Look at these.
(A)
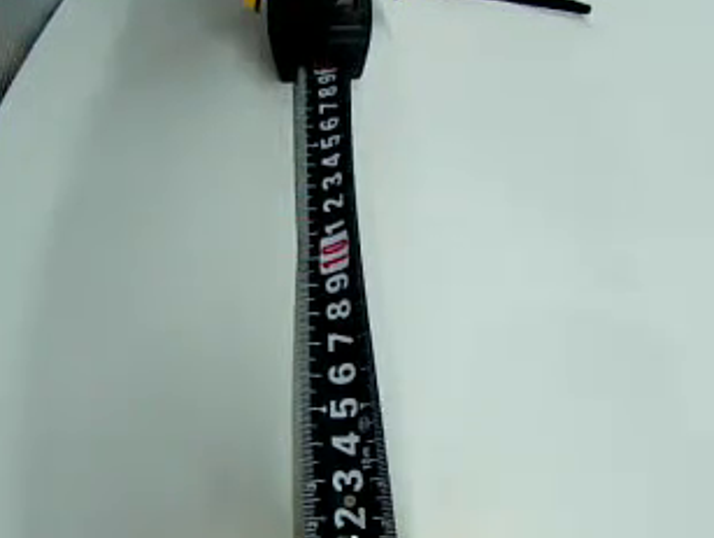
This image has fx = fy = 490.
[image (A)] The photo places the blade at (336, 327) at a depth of 0.144 m.
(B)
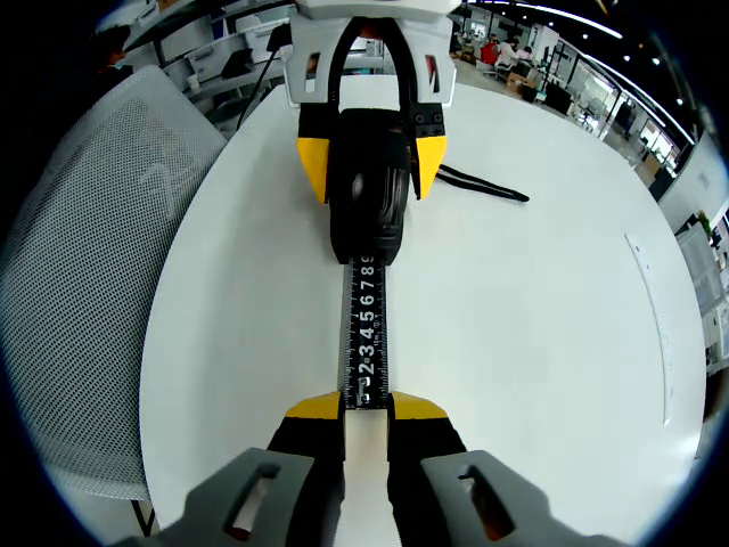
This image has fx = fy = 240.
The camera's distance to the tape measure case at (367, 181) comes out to 0.111 m.
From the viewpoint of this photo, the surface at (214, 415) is 0.113 m away.
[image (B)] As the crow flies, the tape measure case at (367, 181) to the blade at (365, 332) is 0.079 m.
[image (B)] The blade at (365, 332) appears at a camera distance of 0.130 m.
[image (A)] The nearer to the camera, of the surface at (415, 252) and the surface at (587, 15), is the surface at (415, 252).
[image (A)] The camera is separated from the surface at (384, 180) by 0.178 m.
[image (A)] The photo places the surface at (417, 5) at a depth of 0.244 m.
